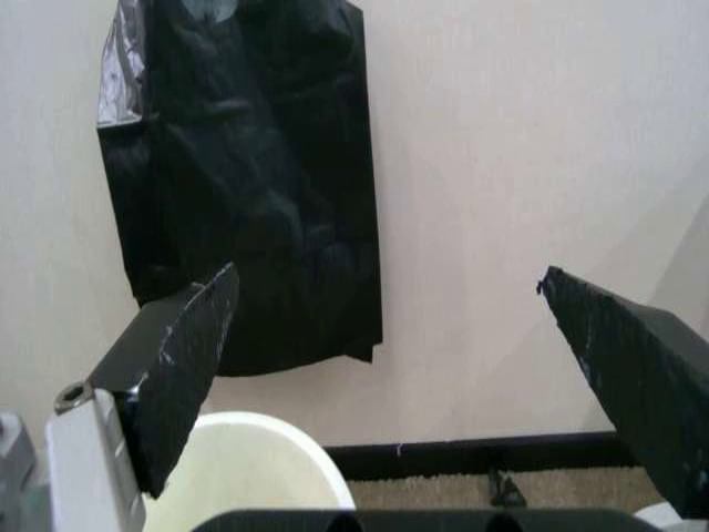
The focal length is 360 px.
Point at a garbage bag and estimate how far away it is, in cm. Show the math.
Pixel: (235, 110)
Endpoints: (110, 192), (373, 174)
Apparent size = √((373 − 110)² + (192 − 174)²) = 264 px
True size ≈ 29.2 cm
Distance from the camera = focal length × true size / apparent size = 360 × 29.2 / 264 = 39.8 cm
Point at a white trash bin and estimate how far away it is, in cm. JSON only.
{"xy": [245, 460], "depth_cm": 34.3}
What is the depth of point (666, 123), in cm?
43.7
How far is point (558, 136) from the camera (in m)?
0.446
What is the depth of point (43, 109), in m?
0.454
